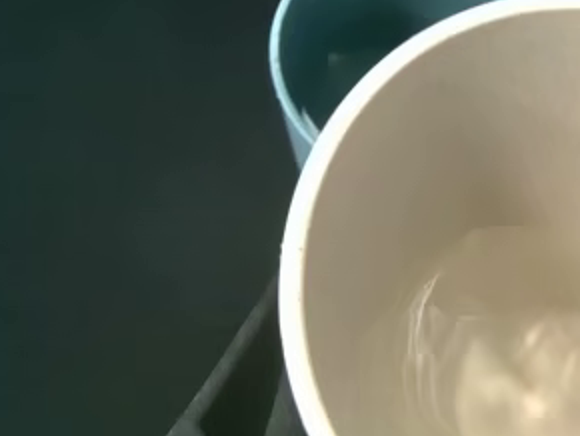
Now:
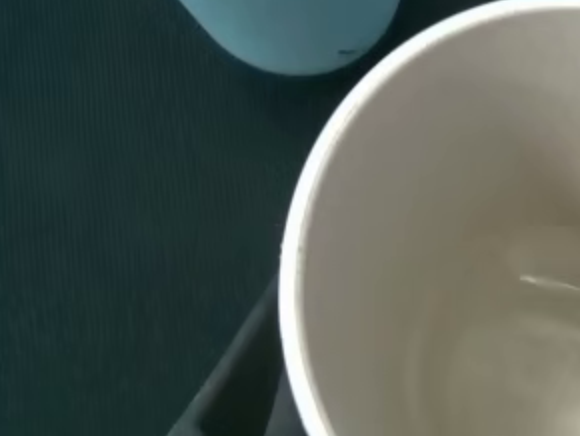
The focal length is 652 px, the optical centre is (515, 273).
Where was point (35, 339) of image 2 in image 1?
[112, 383]
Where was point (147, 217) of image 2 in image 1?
[223, 304]
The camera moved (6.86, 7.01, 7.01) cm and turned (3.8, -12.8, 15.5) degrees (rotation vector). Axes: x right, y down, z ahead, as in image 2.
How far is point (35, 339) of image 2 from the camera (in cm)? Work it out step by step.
Match in image 1: (112, 383)
Lens distortion: too large to triangulate
Depth by eye: about 19.5 cm
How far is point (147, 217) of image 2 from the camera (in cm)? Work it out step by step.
Match in image 1: (223, 304)
Lens distortion: small
Corrected for the turn = (223, 304) rotated by (-3.8, 12.8, -15.5) degrees = (404, 397)
Disparity in x = 404 - 147 = 257 px
Pixels from centre = 404 - 515 = -111 px
Depth = (focal length * move right - pixels from centre * move ahead) / disparity = (652 * 6.86 - (-111) * 7.01) / 257 = (4472.72 - (-778.11)) / 257 = 5250.83 / 257 = 20.4 cm
